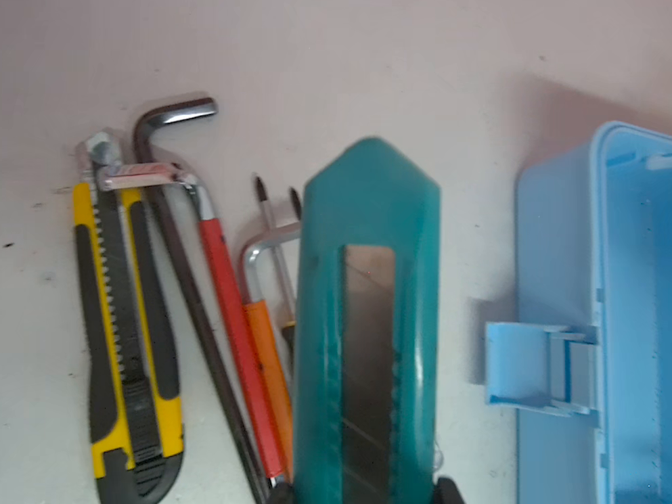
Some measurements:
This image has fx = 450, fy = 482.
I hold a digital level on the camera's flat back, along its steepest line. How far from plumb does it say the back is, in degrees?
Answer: 69
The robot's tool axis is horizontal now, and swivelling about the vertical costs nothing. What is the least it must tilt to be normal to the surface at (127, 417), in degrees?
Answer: 83
